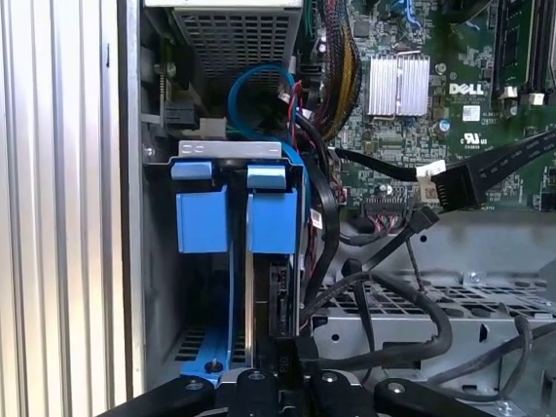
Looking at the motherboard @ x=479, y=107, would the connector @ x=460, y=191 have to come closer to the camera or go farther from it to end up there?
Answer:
farther
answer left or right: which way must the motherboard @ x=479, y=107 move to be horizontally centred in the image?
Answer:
left
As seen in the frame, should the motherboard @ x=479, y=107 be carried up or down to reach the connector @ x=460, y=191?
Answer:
down
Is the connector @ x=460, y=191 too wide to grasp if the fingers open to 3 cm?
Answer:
no
